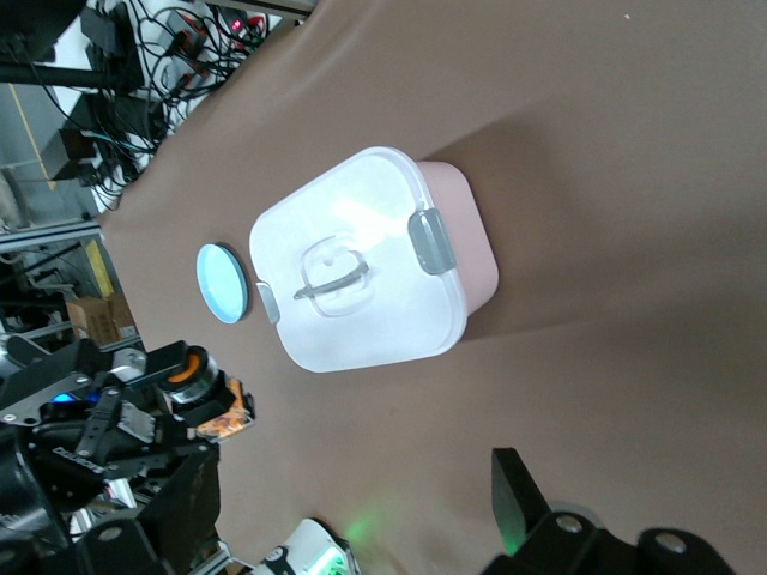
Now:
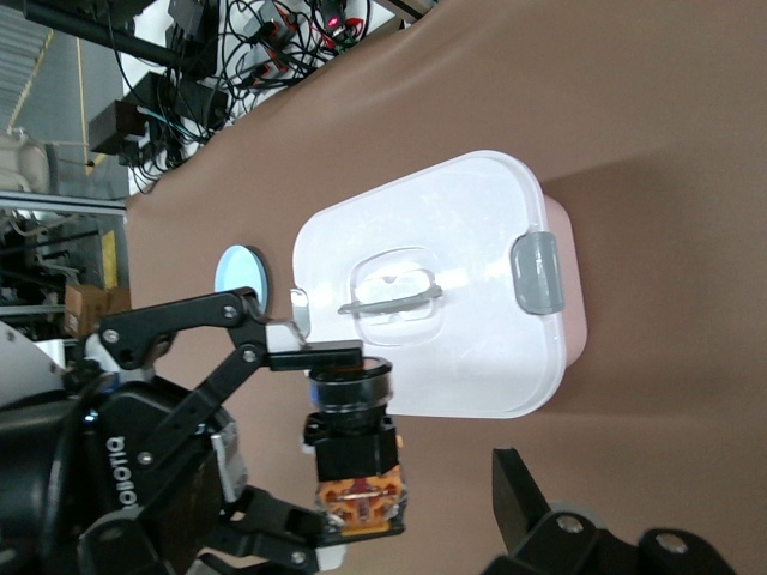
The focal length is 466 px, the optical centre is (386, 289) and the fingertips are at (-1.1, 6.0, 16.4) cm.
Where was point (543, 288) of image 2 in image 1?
[435, 253]
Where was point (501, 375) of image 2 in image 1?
[423, 324]
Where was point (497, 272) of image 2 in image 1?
[403, 245]
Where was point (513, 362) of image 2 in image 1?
[429, 313]
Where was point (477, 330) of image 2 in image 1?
[399, 292]
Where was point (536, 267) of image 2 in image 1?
[427, 238]
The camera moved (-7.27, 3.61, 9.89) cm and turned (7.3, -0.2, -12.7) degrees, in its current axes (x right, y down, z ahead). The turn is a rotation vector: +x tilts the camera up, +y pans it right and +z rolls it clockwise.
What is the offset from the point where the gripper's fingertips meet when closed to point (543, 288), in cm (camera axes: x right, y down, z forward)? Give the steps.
Same point in image 1: (435, 253)
Lens distortion: small
With the camera's turn undone = (435, 253) rotated by (-7.3, 0.2, 12.7) degrees = (437, 324)
Disparity in x = 437 - 543 = -106 px
Pixels from centre = 437 - 386 = 51 px
Depth = (focal length × move right - pixels from centre × move ahead) / disparity = (466 × (-7.27) - 51 × 9.89) / (-106) = (-3387.82 - 504.39) / (-106) = -3892.21 / (-106) = 36.7 cm
Right of the camera = (x - centre x) × depth / focal length = (543 - 386) × 36.7 / 466 = 12.4 cm
Down from the camera = (y - centre y) × depth / focal length = (288 - 289) × 36.7 / 466 = -0.1 cm
From the fingertips = (right, down, depth) - fingertips = (12.4, -0.1, 36.7) - (-1.1, 6.0, 16.4) = (13.5, -6.1, 20.3) cm
Would the fingertips close on that exact spot? no
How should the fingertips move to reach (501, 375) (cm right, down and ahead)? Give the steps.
Same point in image 1: (423, 324)
Lens distortion: small
With the camera's turn undone = (423, 324) rotated by (-7.3, 0.2, 12.7) degrees = (410, 392)
Disparity in x = 410 - 501 = -91 px
Pixels from centre = 410 - 386 = 24 px
Depth = (focal length × move right - pixels from centre × move ahead) / disparity = (466 × (-7.27) - 24 × 9.89) / (-91) = (-3387.82 - 237.36) / (-91) = -3625.18 / (-91) = 39.8 cm
Right of the camera = (x - centre x) × depth / focal length = (501 - 386) × 39.8 / 466 = 9.8 cm
Down from the camera = (y - centre y) × depth / focal length = (375 - 289) × 39.8 / 466 = 7.3 cm
From the fingertips = (right, down, depth) - fingertips = (9.8, 7.3, 39.8) - (-1.1, 6.0, 16.4) = (10.9, 1.3, 23.4) cm
Would the fingertips close on that exact spot? no
